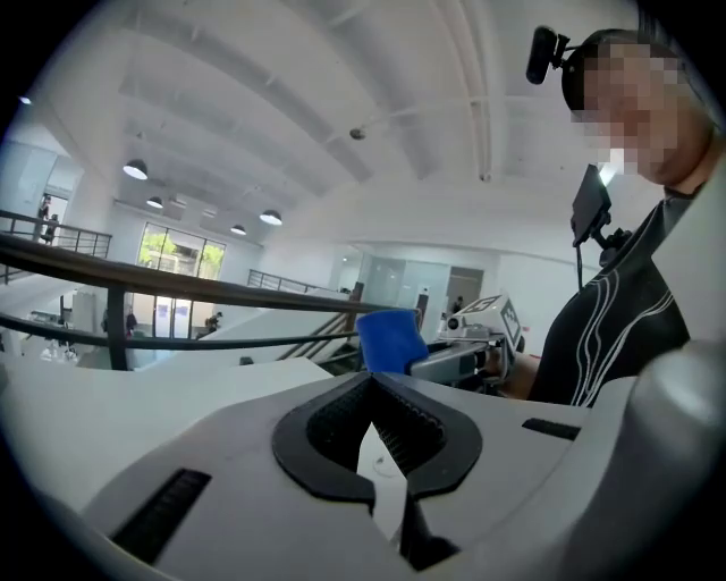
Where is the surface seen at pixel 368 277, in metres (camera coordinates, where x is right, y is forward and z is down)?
(-0.018, 6.016, -0.422)

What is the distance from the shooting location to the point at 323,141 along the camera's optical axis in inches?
109.74

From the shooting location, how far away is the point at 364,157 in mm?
3262

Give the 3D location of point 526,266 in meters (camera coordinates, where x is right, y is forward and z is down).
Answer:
(2.592, 2.221, -0.383)

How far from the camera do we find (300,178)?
13.442 ft

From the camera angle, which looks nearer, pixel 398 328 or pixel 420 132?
pixel 398 328

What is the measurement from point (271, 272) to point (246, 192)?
2975 millimetres

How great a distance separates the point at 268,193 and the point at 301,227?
1.629 metres

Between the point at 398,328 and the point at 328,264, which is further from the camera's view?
the point at 328,264

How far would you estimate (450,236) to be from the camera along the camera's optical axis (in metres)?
2.912

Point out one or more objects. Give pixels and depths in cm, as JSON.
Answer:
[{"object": "cloth", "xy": [390, 337], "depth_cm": 15.5}]

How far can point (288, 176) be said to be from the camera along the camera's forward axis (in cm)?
397.5

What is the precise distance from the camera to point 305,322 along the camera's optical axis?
2.739m

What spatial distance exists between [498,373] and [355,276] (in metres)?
5.585

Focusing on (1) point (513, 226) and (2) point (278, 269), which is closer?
(1) point (513, 226)

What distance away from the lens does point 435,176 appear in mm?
3140

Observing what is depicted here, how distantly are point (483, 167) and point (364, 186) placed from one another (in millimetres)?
2801

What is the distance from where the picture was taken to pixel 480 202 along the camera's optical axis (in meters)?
2.657
